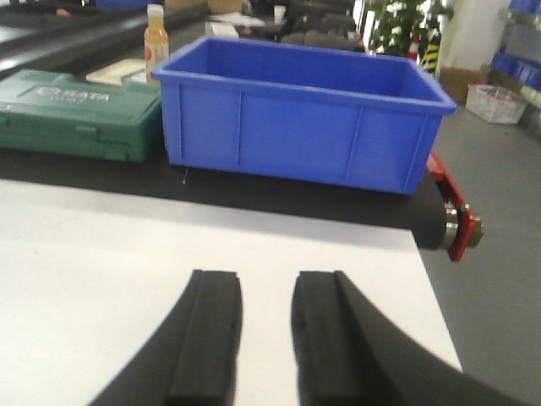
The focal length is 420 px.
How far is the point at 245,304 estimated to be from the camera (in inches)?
20.64

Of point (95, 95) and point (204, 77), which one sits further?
point (95, 95)

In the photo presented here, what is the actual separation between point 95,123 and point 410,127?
1.691 ft

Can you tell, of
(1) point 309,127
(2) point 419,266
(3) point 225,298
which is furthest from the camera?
(1) point 309,127

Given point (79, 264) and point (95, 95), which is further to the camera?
point (95, 95)

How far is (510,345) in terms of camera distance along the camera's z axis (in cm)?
142.0

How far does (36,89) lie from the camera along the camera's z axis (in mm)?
818

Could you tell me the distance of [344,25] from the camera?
1.927 meters

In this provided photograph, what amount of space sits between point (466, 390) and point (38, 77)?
39.46 inches

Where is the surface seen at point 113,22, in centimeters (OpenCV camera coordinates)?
(-70.6, -75.0, 190.1)

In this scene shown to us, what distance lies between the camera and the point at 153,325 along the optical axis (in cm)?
48.5

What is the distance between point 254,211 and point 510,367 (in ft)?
3.735

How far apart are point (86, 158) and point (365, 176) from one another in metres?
0.488

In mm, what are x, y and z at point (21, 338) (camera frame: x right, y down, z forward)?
(-268, 162, 453)

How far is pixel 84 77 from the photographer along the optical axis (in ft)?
3.767

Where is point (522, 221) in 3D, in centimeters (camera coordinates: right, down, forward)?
(128.8, 16.7, 215.7)

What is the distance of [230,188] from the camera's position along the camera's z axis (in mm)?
724

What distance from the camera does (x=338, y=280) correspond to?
11.2cm

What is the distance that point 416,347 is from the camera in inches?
3.36

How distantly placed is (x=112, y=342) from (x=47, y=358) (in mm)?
63

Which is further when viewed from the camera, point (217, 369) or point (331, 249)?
point (331, 249)

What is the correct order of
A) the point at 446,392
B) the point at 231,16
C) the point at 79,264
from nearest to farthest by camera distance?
the point at 446,392
the point at 79,264
the point at 231,16

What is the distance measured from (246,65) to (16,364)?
735 millimetres
